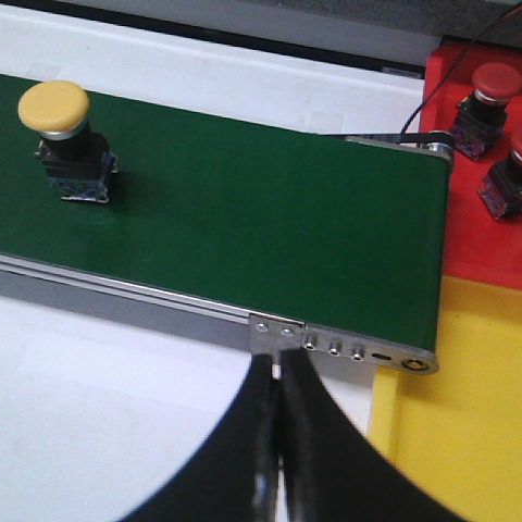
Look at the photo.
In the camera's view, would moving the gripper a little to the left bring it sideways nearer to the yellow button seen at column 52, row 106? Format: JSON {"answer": "yes"}
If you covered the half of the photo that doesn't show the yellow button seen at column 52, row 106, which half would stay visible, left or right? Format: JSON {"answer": "left"}
